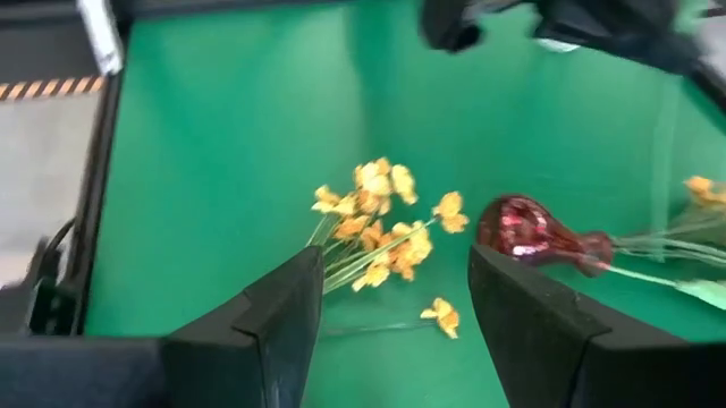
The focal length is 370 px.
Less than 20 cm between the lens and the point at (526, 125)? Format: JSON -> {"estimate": false}
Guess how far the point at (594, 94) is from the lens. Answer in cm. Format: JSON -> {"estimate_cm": 46.3}
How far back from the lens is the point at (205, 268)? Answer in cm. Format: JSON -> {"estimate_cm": 33.2}
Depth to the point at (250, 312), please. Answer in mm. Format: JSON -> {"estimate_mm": 65}
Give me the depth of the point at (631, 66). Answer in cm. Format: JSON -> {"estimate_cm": 49.4}
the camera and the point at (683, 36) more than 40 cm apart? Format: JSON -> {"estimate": false}
